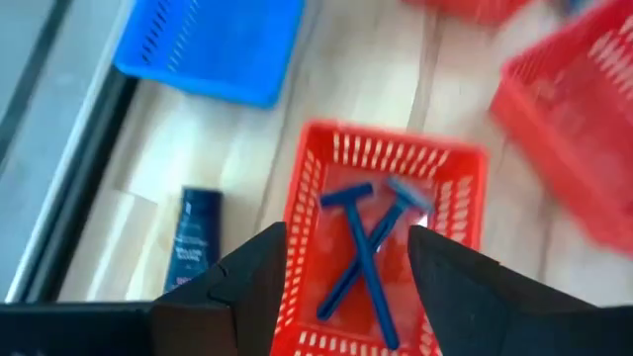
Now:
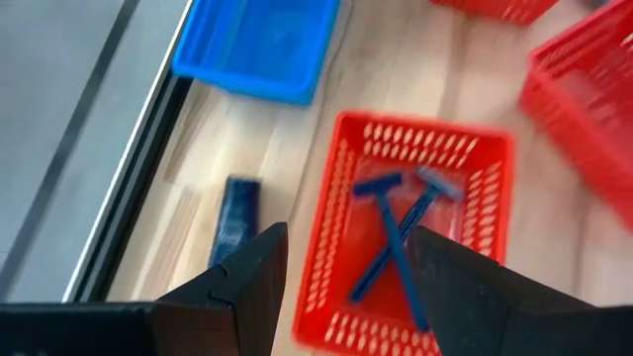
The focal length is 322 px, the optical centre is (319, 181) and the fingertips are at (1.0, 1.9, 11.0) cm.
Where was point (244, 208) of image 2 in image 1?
[203, 222]
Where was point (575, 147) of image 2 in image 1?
[545, 162]
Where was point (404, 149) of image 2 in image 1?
[374, 159]
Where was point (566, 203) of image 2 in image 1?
[532, 214]
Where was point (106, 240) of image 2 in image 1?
[50, 248]
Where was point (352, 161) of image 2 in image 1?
[320, 172]
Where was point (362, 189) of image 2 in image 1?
[331, 200]
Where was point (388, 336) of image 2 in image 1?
[357, 355]
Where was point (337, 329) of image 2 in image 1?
[305, 350]
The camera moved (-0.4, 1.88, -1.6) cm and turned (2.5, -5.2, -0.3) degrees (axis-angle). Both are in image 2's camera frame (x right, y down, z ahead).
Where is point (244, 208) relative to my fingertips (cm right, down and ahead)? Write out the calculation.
Same point in image 1: (203, 222)
Lens distortion: small
Corrected for the turn = (203, 222) rotated by (-2.5, 5.2, 0.3) degrees = (234, 235)
Disparity in y = 235 − 208 = 27 px
Pixels from centre = 235 − 181 = 54 px
Depth = (focal length × move down − pixels from centre × move ahead) ÷ disparity = (322 × 1.88 − 54 × (-1.6)) ÷ 27 = (605.36 − (-86.4)) ÷ 27 = 691.76 ÷ 27 = 25.6 cm
Right of the camera = (x − centre x) × depth ÷ focal length = (244 − 319) × 25.6 ÷ 322 = -6.0 cm
Down from the camera = (y − centre y) × depth ÷ focal length = (208 − 181) × 25.6 ÷ 322 = 2.1 cm
From the fingertips = (right, down, depth) − fingertips = (-6.0, 2.1, 25.6) − (1.0, 1.9, 11.0) = (-7.0, 0.2, 14.6) cm
If I closed now, would that point be between the fingertips? no
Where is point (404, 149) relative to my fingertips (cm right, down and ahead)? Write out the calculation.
Same point in image 1: (374, 159)
Lens distortion: small
Corrected for the turn = (374, 159) rotated by (-2.5, 5.2, 0.3) degrees = (405, 173)
Disparity in y = 173 − 149 = 24 px
Pixels from centre = 173 − 181 = -8 px
Depth = (focal length × move down − pixels from centre × move ahead) ÷ disparity = (322 × 1.88 − (-8) × (-1.6)) ÷ 24 = (605.36 − 12.8) ÷ 24 = 592.56 ÷ 24 = 24.7 cm
Right of the camera = (x − centre x) × depth ÷ focal length = (404 − 319) × 24.7 ÷ 322 = 6.5 cm
Down from the camera = (y − centre y) × depth ÷ focal length = (149 − 181) × 24.7 ÷ 322 = -2.5 cm
From the fingertips = (right, down, depth) − fingertips = (6.5, -2.5, 24.7) − (1.0, 1.9, 11.0) = (5.5, -4.4, 13.7) cm
If I closed now, would that point be between the fingertips? no
